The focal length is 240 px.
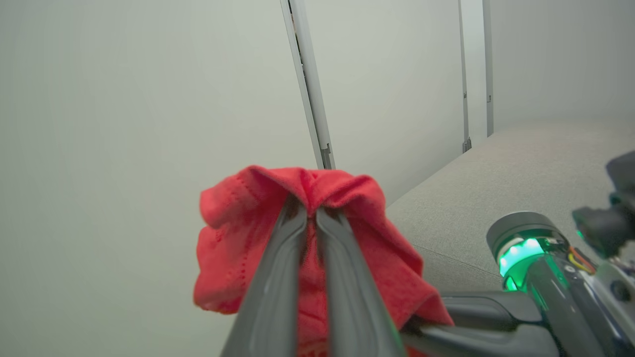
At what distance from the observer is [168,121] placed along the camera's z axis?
0.51 meters

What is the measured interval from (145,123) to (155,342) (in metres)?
0.50

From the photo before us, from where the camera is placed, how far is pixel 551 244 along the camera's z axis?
0.441 ft

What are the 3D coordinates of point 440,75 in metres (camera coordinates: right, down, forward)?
(0.616, -0.479, 1.202)

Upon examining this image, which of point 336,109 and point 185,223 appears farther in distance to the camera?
point 336,109

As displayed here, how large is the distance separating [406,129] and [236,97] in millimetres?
765

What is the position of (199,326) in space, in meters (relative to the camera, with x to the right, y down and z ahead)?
(-0.299, 0.394, 0.599)

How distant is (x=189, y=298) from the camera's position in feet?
1.89

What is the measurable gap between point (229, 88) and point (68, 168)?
0.35m

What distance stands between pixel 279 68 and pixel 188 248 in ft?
1.67

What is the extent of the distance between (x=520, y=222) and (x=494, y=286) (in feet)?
0.99

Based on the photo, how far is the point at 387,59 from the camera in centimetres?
93.0

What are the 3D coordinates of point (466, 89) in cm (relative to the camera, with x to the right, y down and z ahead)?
(86.9, -47.4, 139.3)

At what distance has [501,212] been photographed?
47.7 centimetres

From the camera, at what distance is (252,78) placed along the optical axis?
61.2 cm

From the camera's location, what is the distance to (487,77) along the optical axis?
126.0 cm

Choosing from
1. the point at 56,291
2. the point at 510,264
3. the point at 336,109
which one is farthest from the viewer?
the point at 336,109

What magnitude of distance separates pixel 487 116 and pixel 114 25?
63.45 inches

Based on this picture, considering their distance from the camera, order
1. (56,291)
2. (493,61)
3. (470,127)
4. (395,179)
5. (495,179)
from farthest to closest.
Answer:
(470,127) → (493,61) → (395,179) → (495,179) → (56,291)

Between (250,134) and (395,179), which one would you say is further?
(395,179)

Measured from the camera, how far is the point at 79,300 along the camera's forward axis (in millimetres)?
443

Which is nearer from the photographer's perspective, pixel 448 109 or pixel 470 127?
pixel 448 109

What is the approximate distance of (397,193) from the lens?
109.7 cm
